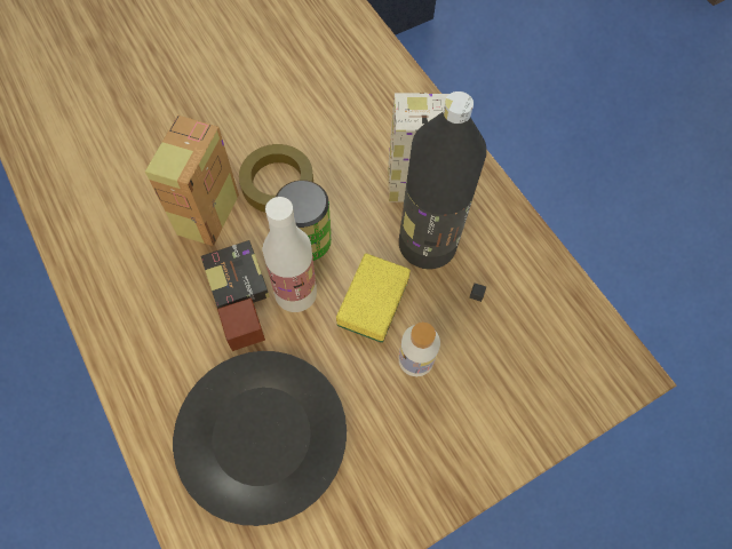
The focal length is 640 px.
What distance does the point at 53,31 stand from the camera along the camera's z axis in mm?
1121

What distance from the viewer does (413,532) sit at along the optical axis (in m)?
0.780

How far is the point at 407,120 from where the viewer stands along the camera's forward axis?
0.834 metres

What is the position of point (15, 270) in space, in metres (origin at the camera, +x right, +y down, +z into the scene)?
(-0.967, -0.011, 1.762)

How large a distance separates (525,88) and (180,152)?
1538mm

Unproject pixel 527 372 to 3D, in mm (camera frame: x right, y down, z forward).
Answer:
(221, 133, 871)

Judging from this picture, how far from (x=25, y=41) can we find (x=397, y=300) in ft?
2.643

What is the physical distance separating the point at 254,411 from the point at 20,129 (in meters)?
0.613

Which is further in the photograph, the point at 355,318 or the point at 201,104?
the point at 201,104

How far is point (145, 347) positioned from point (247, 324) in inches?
6.03

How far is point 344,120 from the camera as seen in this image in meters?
1.049

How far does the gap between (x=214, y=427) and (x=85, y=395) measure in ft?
3.114

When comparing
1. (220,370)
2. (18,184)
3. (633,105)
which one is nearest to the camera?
(220,370)

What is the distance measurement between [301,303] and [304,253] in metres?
0.123

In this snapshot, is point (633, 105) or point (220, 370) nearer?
point (220, 370)

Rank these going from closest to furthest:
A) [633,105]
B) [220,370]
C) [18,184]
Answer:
[220,370]
[18,184]
[633,105]

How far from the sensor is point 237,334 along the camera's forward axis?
83.6 centimetres

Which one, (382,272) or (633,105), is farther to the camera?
(633,105)

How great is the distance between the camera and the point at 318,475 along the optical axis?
2.609 ft

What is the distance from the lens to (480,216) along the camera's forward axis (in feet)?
3.200

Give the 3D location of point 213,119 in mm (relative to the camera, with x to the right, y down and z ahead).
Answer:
(-250, -254, 1045)

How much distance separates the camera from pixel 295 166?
1.000m

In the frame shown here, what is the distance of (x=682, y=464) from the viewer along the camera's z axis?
5.154ft
